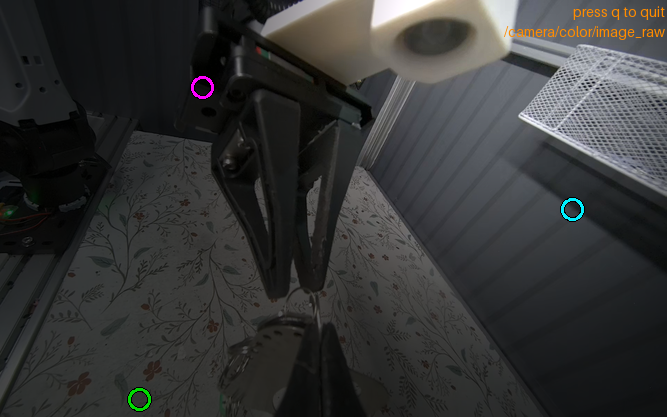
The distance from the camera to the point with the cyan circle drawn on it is 419 millimetres.
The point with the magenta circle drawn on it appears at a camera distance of 107 millimetres.
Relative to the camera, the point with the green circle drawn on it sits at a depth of 252 millimetres.
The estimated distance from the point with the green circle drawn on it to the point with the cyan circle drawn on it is 694 millimetres.
